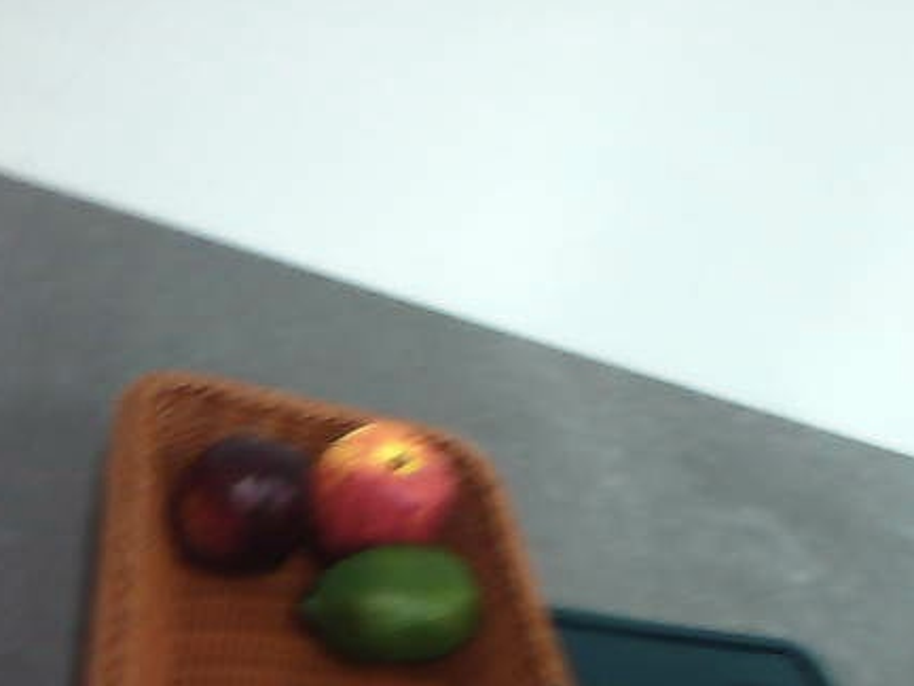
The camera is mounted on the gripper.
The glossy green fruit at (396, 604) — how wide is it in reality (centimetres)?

5.3 cm

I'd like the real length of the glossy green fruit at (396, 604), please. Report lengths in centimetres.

8.3 cm

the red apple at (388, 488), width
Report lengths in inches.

2.9 in

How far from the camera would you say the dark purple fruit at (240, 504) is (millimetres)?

433 mm

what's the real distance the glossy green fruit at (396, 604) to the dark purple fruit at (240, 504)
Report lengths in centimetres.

8.3 cm

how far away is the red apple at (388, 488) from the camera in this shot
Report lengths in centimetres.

46.5 cm

